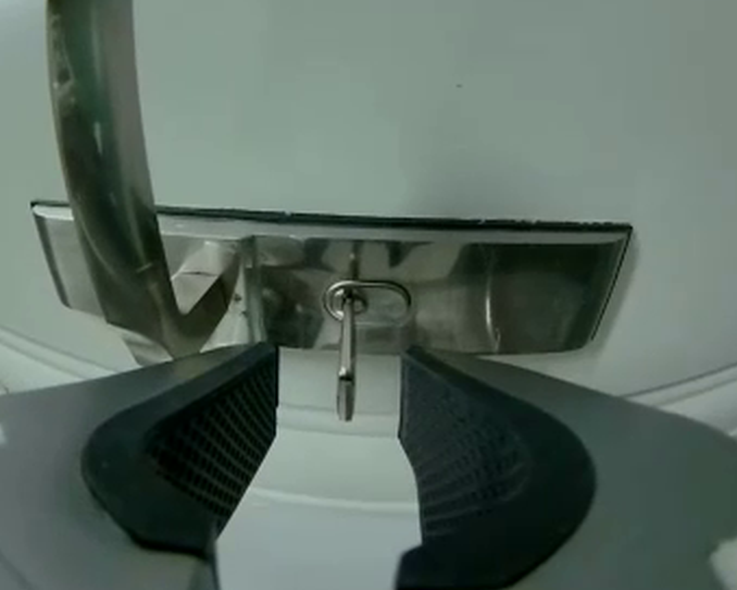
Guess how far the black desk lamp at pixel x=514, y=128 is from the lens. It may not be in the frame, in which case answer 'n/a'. n/a
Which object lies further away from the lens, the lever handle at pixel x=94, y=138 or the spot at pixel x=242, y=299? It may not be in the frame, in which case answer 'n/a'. the spot at pixel x=242, y=299
